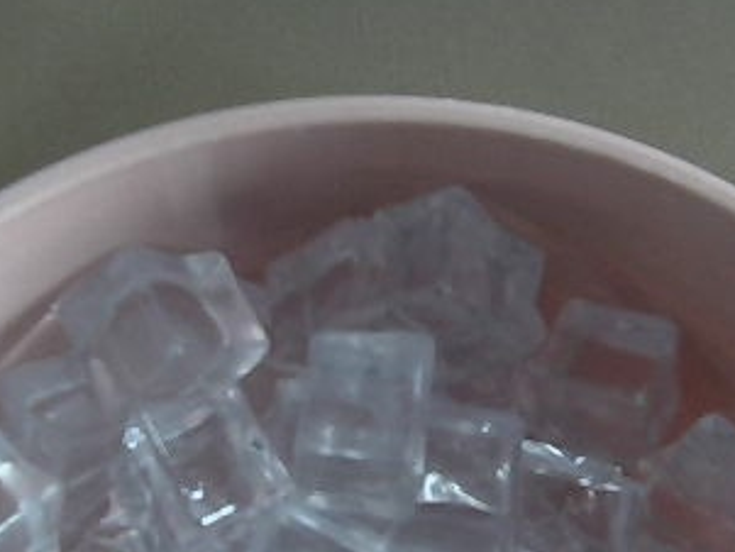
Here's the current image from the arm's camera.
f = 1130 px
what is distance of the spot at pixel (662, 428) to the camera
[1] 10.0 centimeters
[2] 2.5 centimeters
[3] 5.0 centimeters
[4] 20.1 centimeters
4
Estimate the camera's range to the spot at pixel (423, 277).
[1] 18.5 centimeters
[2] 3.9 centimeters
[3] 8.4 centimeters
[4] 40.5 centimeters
1
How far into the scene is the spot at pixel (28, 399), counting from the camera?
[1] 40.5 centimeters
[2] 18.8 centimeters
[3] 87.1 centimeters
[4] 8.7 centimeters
2
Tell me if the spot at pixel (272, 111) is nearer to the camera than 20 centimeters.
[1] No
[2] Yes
2
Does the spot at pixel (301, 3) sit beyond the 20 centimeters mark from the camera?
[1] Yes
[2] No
1
